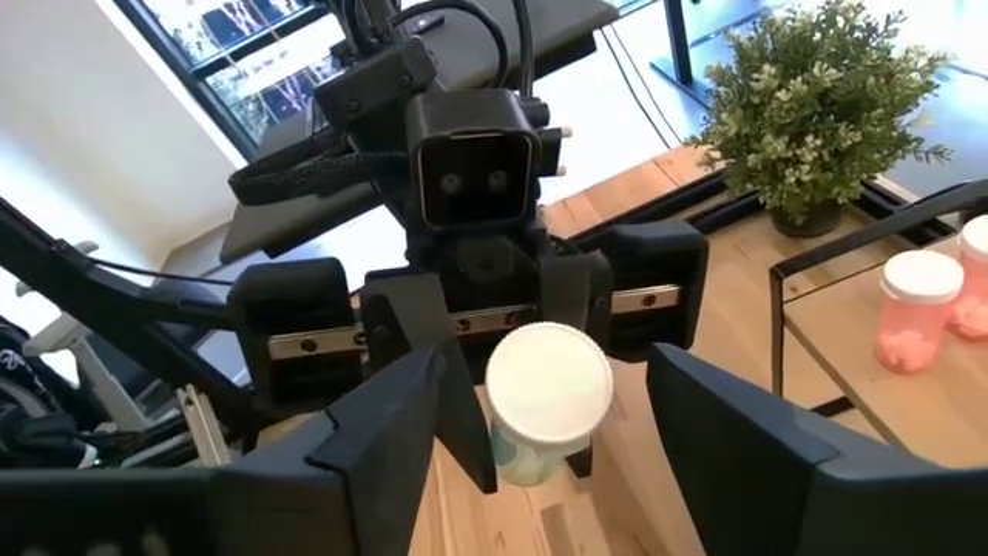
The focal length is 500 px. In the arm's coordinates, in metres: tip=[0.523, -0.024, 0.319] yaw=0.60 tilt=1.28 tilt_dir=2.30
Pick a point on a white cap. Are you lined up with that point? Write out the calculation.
White cap: pixel (550, 380)
Spot straight below the gripper: (552, 362)
Gap right in the picture ≈ -0.001 m
Gap up in the picture ≈ -0.003 m
Picture right, in the arm's axes = (cos(yaw), sin(yaw)) = (cos(0.60), sin(0.60)) = (0.825, 0.565)
Picture up, in the arm's axes = (-sin(yaw), cos(yaw)) = (-0.565, 0.825)
Move = gap right * picture right + gap up * picture up = -0.001 * (0.825, 0.565) + (-0.003) * (-0.565, 0.825) = (0.001, -0.003) m
Goal = tip + move = (0.523, -0.024) + (0.001, -0.003) = (0.524, -0.027) m
Length of the move = sqrt(0.001^2 + (-0.003)^2) = 0.003 m
Lined up (within 0.02 m)? 0.003 < 0.02, so yes
